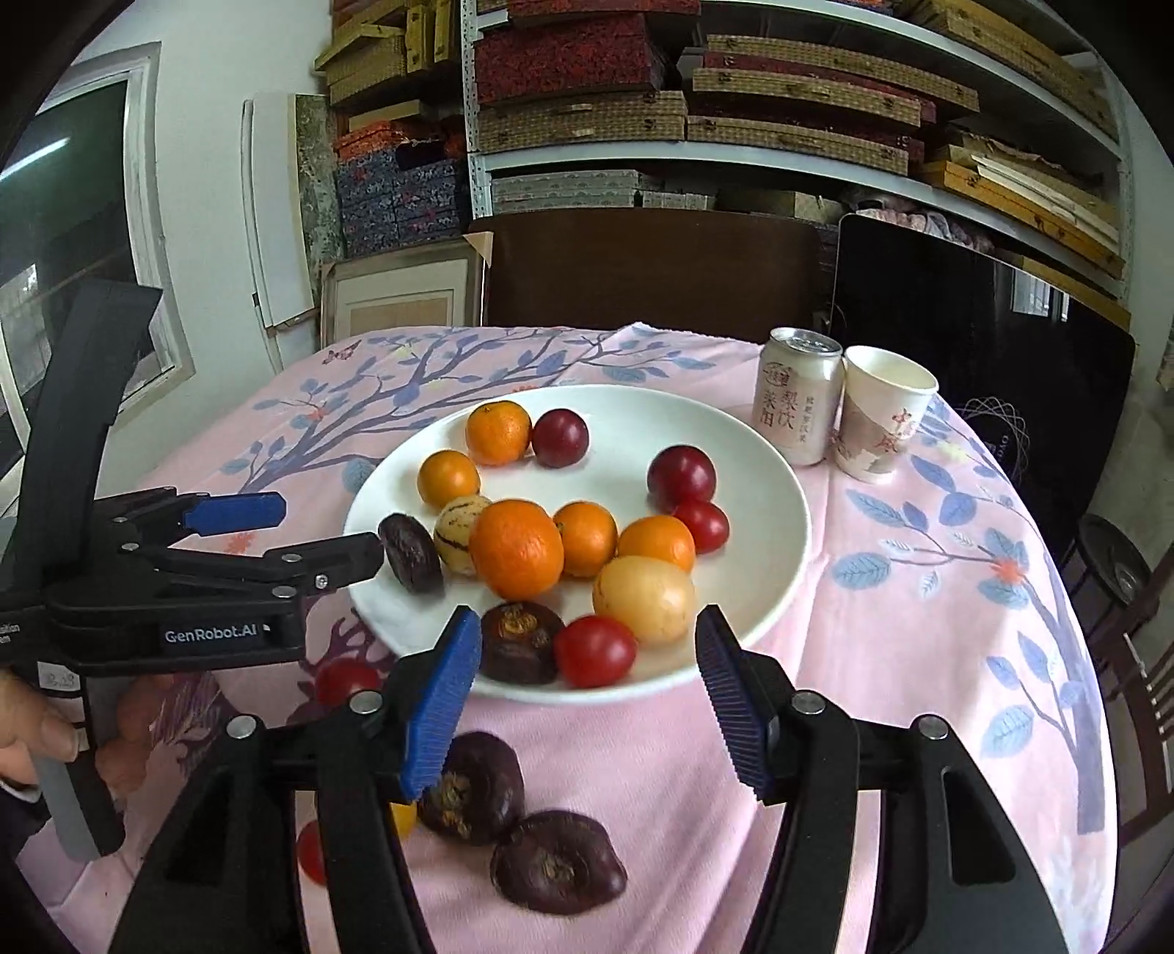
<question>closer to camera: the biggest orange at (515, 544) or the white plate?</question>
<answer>biggest orange</answer>
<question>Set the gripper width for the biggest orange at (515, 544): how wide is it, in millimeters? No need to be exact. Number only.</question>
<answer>39</answer>
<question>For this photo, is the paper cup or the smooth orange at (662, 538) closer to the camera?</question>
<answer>smooth orange</answer>
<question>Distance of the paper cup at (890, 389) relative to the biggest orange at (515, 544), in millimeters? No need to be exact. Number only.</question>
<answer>245</answer>
